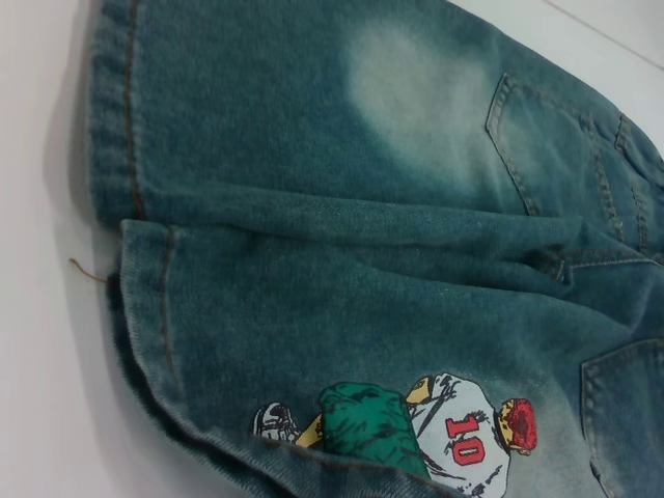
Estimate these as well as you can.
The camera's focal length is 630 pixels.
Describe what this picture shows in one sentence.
A pair of faded blue-green denim shorts lies on a white surface, with a cartoon figure in a white number 10 jersey printed on one leg.
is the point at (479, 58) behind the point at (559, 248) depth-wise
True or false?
True.
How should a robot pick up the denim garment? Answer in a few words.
Pinch a fold of the fabric firmly.
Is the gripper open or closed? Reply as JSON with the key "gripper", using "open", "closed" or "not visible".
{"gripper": "not visible"}
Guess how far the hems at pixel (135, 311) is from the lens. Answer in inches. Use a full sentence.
The scene depth at the hems at pixel (135, 311) is 7.6 inches.
